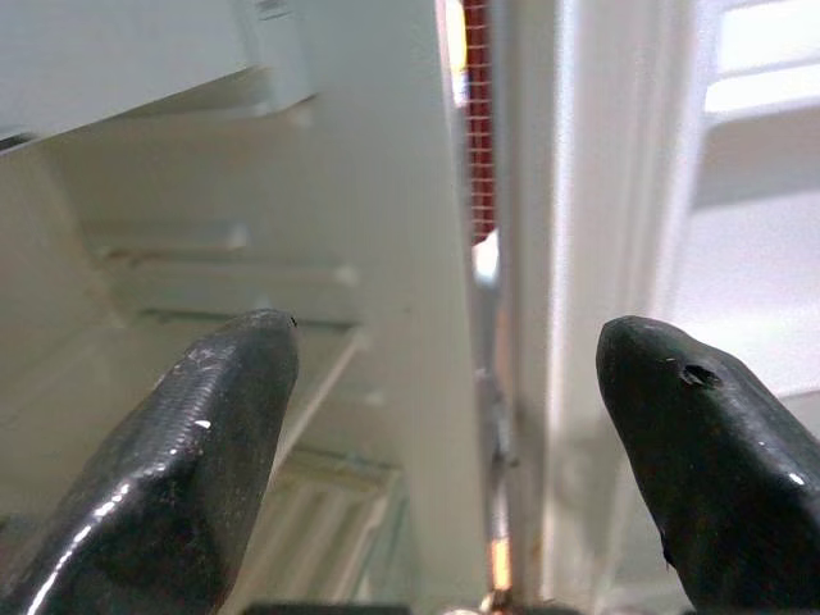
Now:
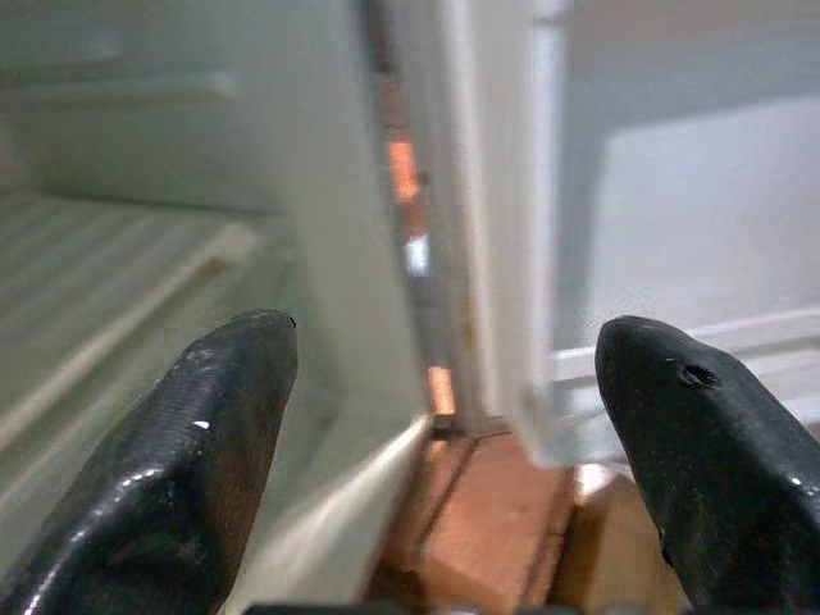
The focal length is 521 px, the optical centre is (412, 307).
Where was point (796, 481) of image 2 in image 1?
on the gripper
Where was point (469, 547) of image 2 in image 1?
out of view
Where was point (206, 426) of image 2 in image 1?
on the gripper
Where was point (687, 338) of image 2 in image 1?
on the gripper
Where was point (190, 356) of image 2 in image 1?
on the gripper
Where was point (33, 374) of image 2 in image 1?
out of view
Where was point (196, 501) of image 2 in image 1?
on the gripper
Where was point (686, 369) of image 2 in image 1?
on the gripper
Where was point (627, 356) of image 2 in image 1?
on the gripper
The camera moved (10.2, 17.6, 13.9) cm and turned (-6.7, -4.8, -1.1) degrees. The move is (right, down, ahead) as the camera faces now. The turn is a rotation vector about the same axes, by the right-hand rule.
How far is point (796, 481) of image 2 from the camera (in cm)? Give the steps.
In image 1: it moves with the camera, so can't triangulate
Estimated depth ≈ 5.7 cm
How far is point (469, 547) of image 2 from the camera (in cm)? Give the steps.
In image 1: out of view, so can't triangulate
Estimated depth ≈ 47.2 cm
